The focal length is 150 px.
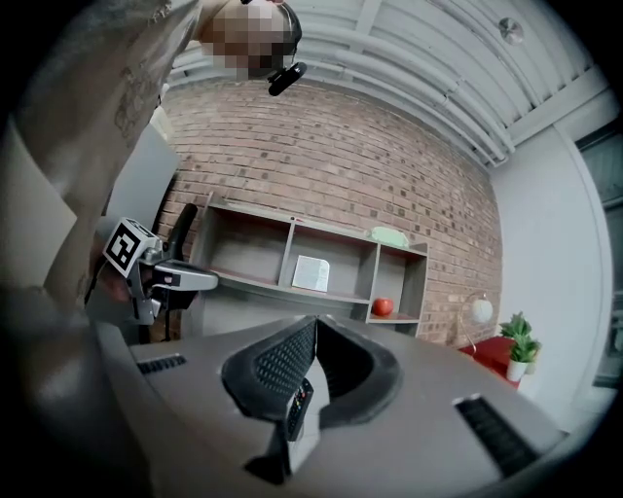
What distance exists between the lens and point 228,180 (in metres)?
0.604

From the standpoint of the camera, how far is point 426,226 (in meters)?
0.712

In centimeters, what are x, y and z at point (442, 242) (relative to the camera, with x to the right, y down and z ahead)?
(76.4, -2.0, 71.7)

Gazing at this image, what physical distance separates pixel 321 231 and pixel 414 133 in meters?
1.136

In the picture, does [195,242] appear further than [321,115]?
No

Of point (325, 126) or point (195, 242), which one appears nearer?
point (195, 242)

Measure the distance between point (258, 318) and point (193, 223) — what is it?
515 mm

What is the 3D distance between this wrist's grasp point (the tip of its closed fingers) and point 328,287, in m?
0.501

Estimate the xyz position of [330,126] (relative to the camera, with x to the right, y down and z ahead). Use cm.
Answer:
(9.3, -69.8, 72.0)

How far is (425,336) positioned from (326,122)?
1.372 meters

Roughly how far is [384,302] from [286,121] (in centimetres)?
104.7

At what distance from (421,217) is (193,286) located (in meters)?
0.979

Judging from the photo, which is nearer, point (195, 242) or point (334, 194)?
point (195, 242)

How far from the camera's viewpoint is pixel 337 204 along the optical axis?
653 mm

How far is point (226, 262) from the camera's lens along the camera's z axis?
1.789 feet

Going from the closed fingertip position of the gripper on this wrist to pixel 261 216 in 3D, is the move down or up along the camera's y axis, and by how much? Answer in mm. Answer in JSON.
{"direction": "up", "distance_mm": 149}

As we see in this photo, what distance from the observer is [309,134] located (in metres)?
0.692

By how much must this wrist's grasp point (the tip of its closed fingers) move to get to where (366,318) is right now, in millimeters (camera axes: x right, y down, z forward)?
(185, 196, 352)

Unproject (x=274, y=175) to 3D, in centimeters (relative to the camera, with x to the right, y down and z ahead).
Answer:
(-18.9, -32.9, 63.4)

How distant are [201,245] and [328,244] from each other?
0.486m

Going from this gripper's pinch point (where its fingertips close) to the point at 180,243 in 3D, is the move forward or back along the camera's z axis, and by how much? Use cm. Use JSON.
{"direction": "forward", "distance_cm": 21.4}

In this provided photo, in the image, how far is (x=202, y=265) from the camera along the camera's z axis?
1.522ft

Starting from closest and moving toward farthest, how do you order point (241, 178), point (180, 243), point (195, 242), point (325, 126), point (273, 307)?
point (180, 243)
point (195, 242)
point (273, 307)
point (241, 178)
point (325, 126)

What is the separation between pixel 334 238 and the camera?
562 millimetres

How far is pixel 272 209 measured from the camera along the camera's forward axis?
0.612 meters

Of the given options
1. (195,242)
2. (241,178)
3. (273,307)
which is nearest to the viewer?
(195,242)

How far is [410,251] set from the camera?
0.520 m
